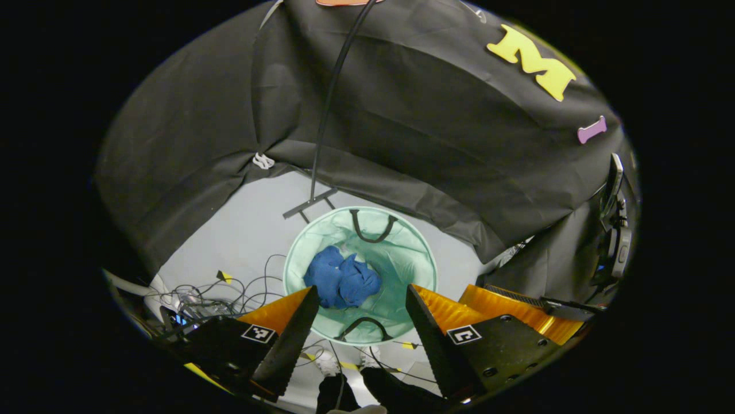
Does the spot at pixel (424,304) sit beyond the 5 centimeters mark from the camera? Yes.
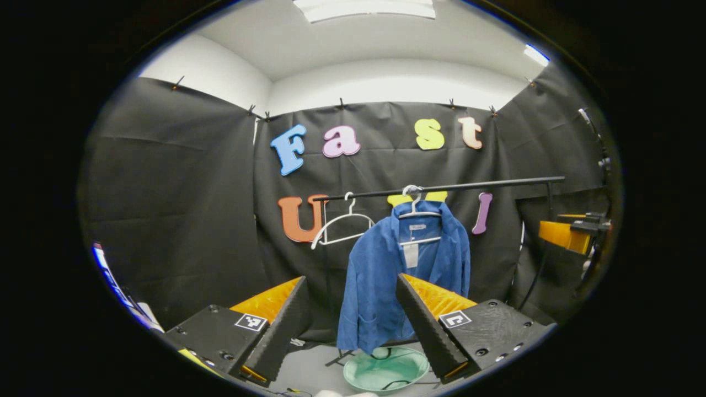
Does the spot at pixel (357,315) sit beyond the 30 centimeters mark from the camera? Yes.
